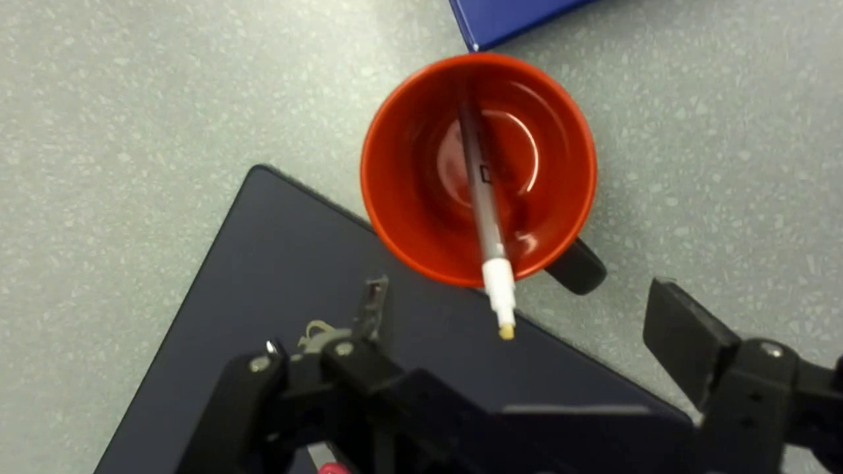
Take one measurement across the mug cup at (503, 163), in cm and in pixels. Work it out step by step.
Real size: about 8.7 cm
Opposite edges: (362, 195), (594, 144)
Apparent size = sqrt((594 - 362)^2 + (195 - 144)^2) = 238 px
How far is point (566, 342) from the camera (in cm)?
27.4
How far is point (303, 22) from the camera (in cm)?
26.3
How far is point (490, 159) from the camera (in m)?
0.253
